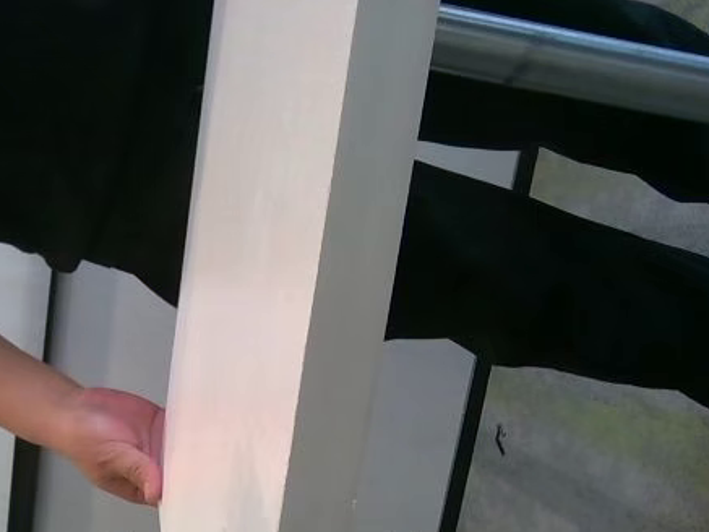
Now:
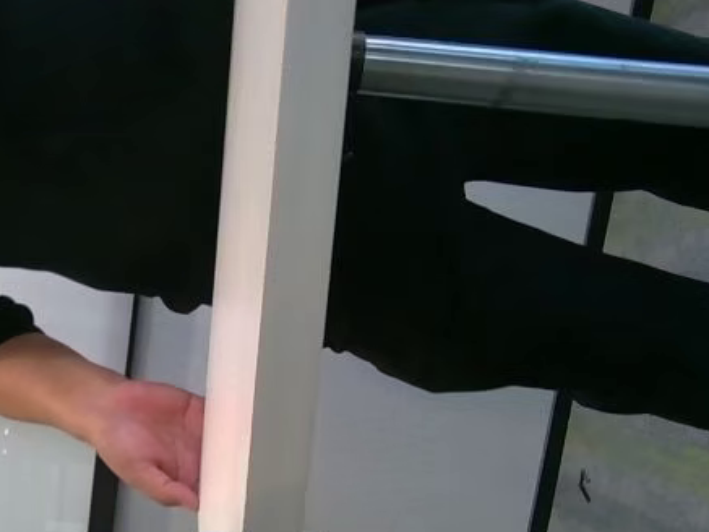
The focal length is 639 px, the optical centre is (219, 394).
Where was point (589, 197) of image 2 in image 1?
[515, 154]
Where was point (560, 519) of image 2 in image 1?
[478, 473]
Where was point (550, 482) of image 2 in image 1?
[470, 437]
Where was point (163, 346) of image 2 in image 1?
[85, 298]
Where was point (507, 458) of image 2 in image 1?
[429, 413]
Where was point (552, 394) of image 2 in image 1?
[474, 351]
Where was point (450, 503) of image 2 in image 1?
[373, 457]
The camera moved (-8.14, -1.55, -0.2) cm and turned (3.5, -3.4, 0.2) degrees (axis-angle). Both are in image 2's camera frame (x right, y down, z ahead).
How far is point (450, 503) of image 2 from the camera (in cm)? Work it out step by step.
In image 1: (373, 457)
Lens distortion: small
With the camera's turn undone = (373, 457) rotated by (-3.5, 3.4, -0.2) degrees = (415, 497)
Disparity in x = 415 - 450 = -35 px
Pixels from centre = 415 - 219 = 196 px
Depth = (focal length * move right - pixels from centre * move ahead) / disparity = (639 * (-8.14) - 196 * (-0.2)) / (-35) = (-5201.46 - (-39.2)) / (-35) = -5162.26 / (-35) = 147.5 cm
